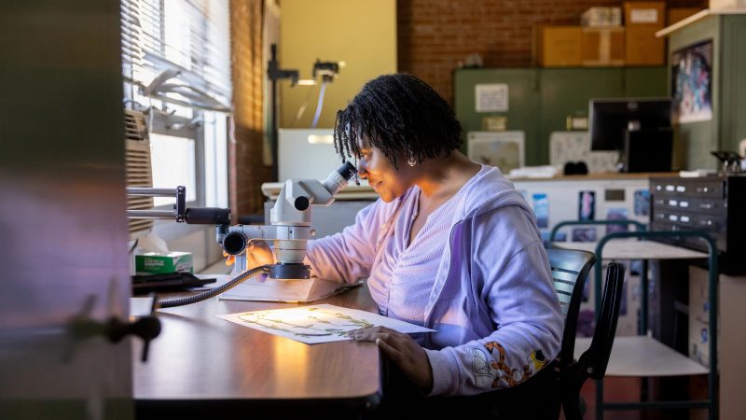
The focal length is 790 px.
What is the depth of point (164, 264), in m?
1.827
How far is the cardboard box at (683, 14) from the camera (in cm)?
735.9
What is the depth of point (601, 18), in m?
7.152
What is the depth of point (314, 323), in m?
1.395
